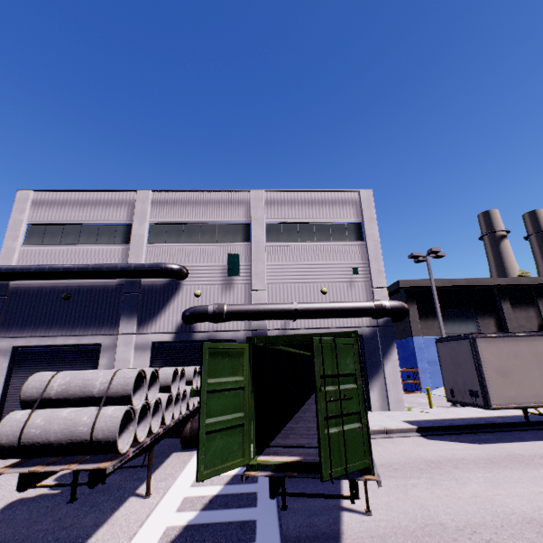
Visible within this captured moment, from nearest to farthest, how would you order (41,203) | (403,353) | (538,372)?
(538,372) < (41,203) < (403,353)

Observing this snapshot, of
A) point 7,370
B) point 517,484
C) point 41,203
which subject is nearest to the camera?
point 517,484

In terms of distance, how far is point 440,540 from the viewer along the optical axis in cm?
516

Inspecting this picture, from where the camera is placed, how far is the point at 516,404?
10.8 m

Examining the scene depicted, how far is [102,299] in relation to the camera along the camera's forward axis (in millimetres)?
18410

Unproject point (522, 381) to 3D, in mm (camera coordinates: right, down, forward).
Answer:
(9839, 4279, 11065)

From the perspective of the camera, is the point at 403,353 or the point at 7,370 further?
the point at 403,353

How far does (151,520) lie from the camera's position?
6.34 meters

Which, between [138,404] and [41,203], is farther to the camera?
[41,203]

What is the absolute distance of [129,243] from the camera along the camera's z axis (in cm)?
1960

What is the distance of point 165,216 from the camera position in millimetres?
20300

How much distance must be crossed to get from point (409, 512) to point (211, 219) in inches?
716

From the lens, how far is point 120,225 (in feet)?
66.0

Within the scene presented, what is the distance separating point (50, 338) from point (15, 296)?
3718mm

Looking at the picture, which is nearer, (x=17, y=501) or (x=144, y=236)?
(x=17, y=501)

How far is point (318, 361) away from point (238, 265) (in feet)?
49.7

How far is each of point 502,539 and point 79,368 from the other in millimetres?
19836

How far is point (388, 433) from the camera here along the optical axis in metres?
12.5

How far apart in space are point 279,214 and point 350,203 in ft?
17.6

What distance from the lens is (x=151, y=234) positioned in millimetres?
19977

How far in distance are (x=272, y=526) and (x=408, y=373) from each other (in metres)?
28.6

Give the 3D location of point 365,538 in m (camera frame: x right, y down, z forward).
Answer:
(1.76, 4.97, 5.33)

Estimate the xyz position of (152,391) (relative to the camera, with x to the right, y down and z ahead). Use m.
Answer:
(-3.17, 3.20, 7.82)
